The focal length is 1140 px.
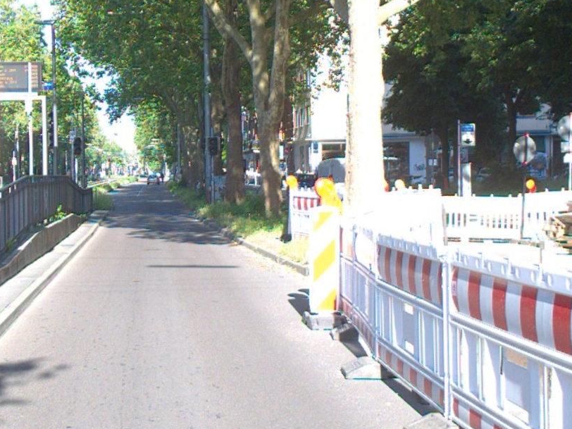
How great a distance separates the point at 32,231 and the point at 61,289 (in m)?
4.58

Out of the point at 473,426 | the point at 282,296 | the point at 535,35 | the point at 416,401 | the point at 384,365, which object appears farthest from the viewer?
the point at 535,35

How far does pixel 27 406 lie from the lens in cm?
755

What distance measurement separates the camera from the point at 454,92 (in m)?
60.7

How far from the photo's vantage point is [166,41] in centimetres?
6884

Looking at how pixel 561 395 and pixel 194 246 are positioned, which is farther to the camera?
pixel 194 246

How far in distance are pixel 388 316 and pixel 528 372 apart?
3.05 meters

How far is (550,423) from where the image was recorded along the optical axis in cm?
565

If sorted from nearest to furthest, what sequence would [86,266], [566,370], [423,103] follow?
[566,370]
[86,266]
[423,103]

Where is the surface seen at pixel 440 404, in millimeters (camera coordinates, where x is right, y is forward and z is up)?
(1019, 7773, -1205)

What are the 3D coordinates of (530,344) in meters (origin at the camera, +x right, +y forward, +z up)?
(1.19, 5.76, -0.60)

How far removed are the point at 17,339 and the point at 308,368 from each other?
2.99 meters

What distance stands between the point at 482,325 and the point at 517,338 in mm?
533

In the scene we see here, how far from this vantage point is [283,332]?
37.4 ft

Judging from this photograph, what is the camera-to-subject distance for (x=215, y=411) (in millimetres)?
7555

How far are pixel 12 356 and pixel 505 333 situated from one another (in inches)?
191

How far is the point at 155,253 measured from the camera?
75.2 feet

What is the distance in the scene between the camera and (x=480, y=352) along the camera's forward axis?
658cm

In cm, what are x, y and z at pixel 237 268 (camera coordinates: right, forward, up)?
(-83, 1912, -87)

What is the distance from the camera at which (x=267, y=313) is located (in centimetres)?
1298

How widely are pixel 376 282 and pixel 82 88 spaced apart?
44.6m

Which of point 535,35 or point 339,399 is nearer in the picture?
point 339,399

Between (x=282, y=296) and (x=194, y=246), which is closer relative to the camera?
(x=282, y=296)
